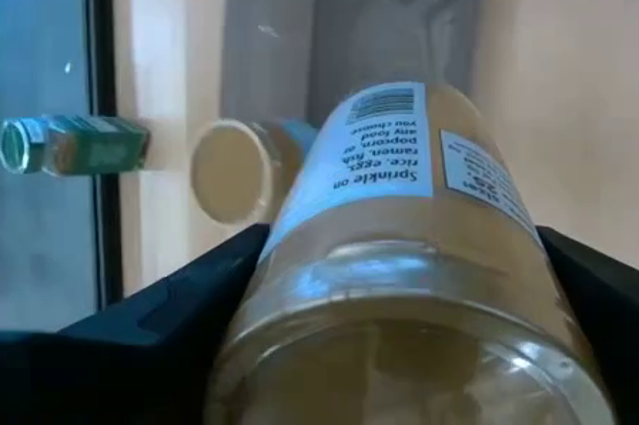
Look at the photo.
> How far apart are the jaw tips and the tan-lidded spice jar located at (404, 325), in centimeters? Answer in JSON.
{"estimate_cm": 4.9}
